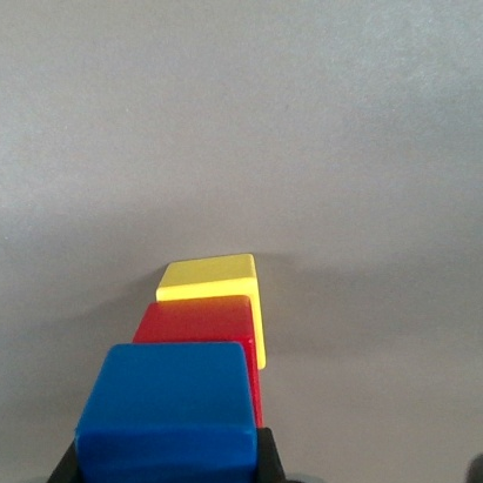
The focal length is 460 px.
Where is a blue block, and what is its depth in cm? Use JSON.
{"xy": [166, 431], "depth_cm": 12.6}
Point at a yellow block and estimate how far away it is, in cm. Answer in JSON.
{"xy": [228, 275], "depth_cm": 22.6}
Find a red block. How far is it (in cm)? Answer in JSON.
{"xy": [202, 320], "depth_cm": 19.4}
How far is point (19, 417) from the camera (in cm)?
30.7
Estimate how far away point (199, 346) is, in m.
0.167
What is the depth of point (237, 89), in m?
0.233
